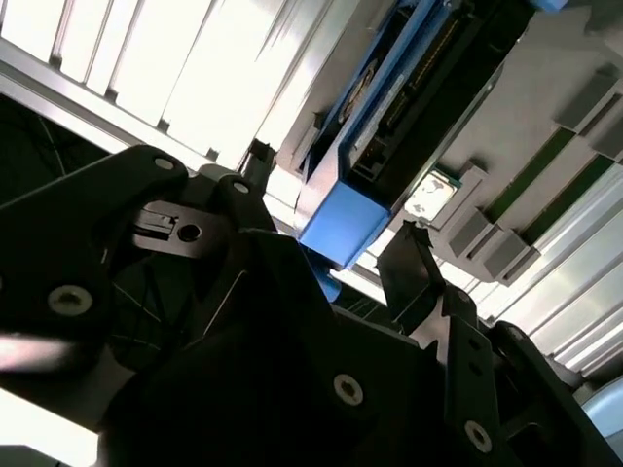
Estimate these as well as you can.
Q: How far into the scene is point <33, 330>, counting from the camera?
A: Estimated at 2.1 in.
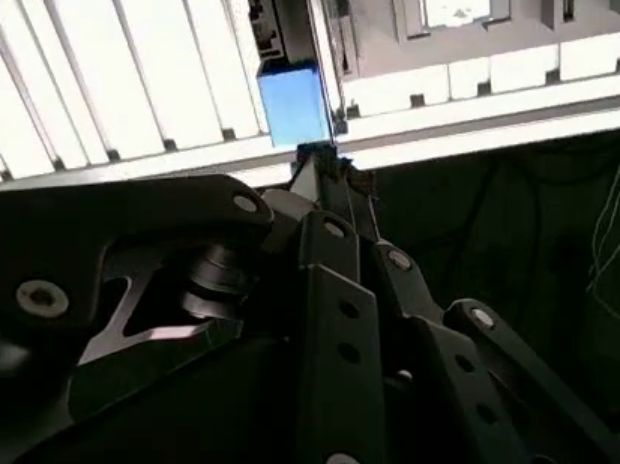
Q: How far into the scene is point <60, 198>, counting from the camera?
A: Estimated at 3.4 in.
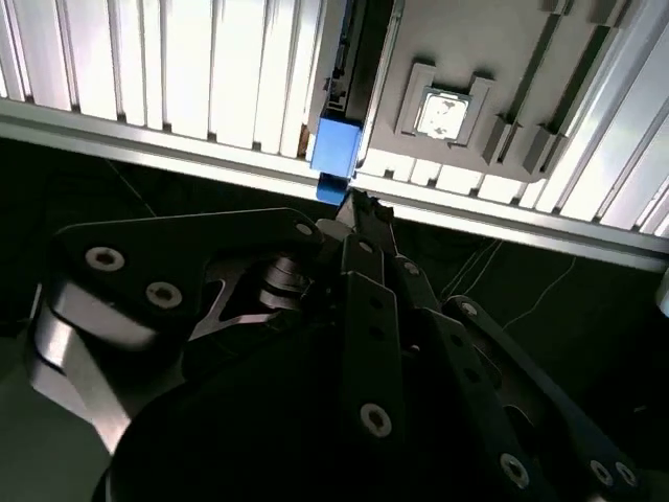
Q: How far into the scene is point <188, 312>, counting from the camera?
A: Estimated at 2.8 in.
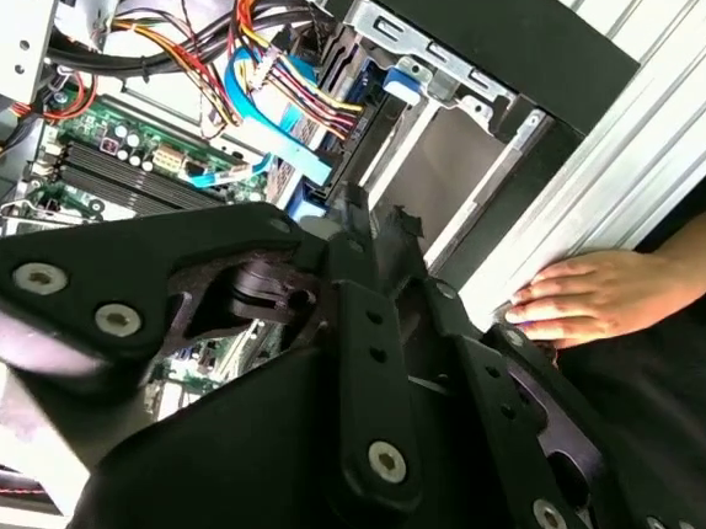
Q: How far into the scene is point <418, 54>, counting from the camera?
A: Estimated at 7.7 in.
